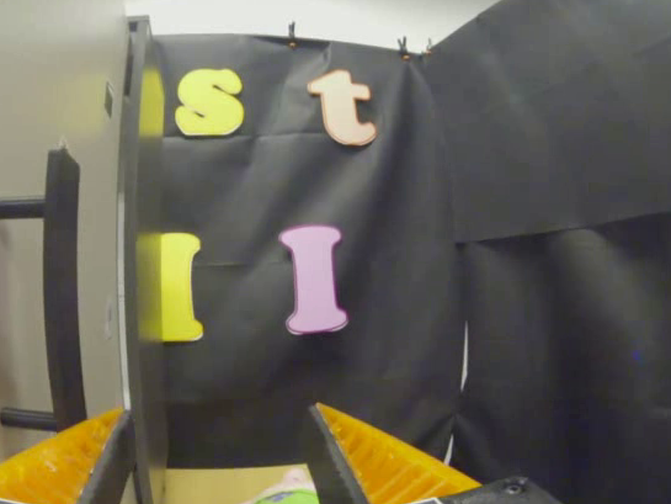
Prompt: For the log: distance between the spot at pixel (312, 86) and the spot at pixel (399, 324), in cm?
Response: 79.4 centimeters

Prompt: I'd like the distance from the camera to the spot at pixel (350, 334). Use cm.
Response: 99.8 centimeters

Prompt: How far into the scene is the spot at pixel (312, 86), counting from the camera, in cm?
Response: 108.1 centimeters

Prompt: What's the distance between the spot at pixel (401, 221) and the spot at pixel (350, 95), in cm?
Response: 44.3 centimeters

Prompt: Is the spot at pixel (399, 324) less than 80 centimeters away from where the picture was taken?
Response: No

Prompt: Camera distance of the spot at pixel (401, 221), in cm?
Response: 106.1 centimeters

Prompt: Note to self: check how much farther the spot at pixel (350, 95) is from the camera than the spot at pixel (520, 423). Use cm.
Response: 29.5 centimeters

